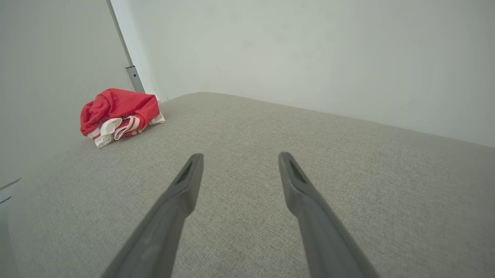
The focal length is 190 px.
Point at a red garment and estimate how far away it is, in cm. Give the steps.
Location: (117, 103)
Edges: (80, 116), (158, 108)
Apparent size = √((158 − 80)² + (116 − 108)²) = 78 px
Physical size ≈ 14.1 cm
Depth = focal length × physical size ÷ apparent size = 190 × 14.1 ÷ 78 = 34.3 cm
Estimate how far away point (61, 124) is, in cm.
78.9
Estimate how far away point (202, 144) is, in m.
0.300
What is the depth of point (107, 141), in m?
0.345
